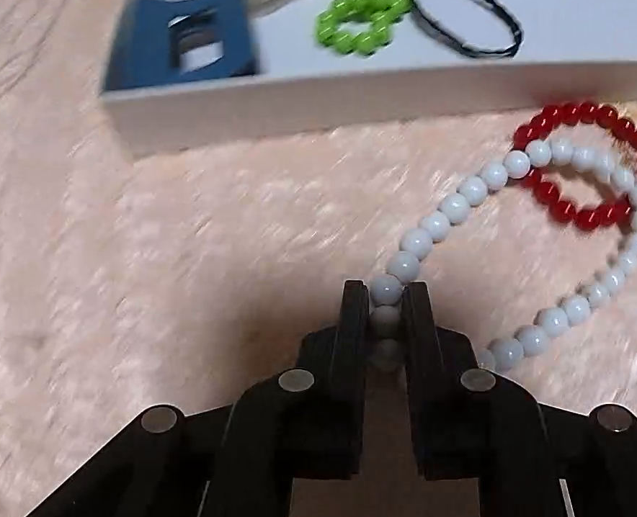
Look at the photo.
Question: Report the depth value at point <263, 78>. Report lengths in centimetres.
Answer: About 13.2 centimetres.

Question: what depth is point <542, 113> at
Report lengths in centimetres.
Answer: About 15.3 centimetres.

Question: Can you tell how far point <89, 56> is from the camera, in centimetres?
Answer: About 18.7 centimetres.

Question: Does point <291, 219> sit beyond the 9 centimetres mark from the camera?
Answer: Yep.

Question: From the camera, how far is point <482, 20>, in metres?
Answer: About 0.181 metres.

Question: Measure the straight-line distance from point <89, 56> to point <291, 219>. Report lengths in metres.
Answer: About 0.145 metres.

